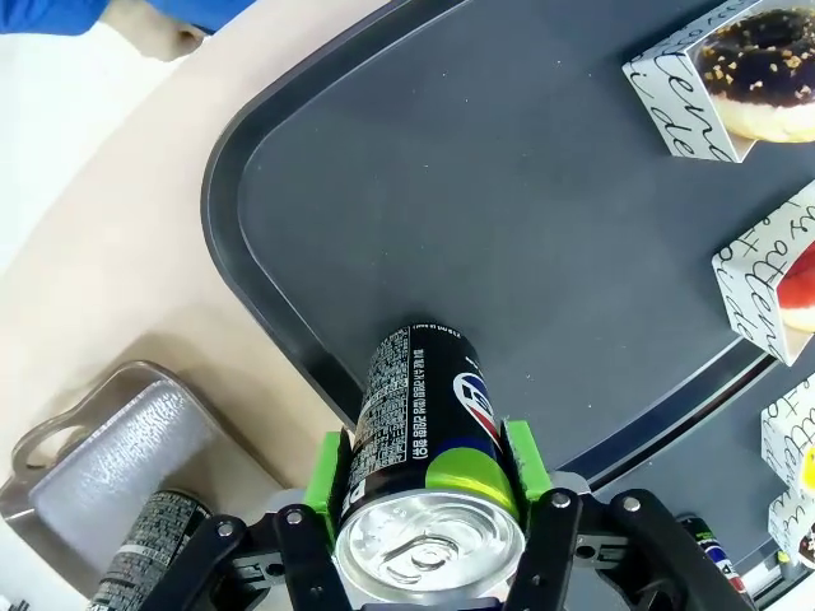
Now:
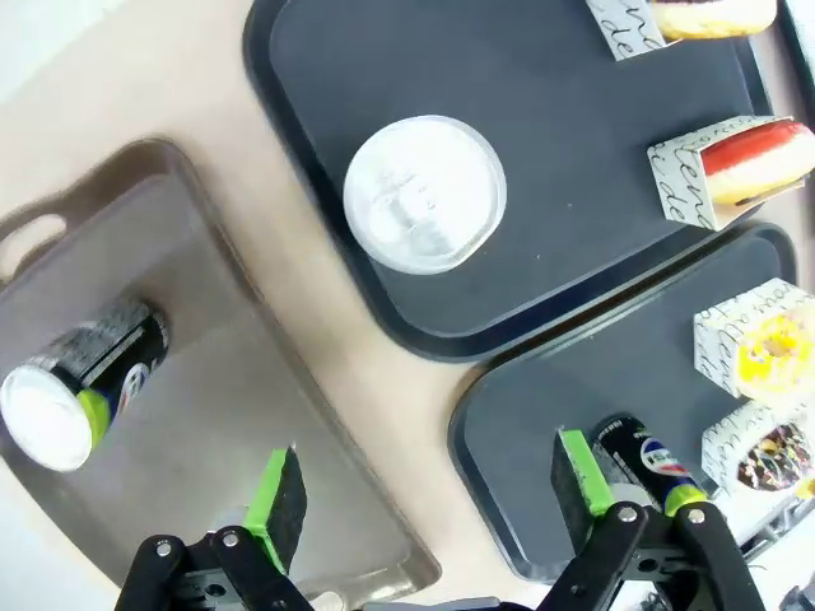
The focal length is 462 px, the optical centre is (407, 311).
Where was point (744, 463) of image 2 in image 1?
[807, 538]
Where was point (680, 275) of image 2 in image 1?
[747, 381]
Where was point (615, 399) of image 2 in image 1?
[677, 505]
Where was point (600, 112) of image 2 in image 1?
[654, 230]
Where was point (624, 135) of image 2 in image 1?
[684, 250]
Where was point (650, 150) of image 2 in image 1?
[714, 261]
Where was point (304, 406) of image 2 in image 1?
hidden
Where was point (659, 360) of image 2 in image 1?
[723, 462]
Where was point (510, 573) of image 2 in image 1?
out of view
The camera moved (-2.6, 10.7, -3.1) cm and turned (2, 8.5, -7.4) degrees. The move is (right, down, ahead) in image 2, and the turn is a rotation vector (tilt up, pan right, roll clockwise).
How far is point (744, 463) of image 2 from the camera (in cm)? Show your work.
In image 1: (807, 538)
Lens distortion: too large to triangulate
Depth ≈ 31.6 cm
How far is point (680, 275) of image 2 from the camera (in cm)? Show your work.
In image 1: (747, 381)
Lens distortion: too large to triangulate
Depth ≈ 29.9 cm
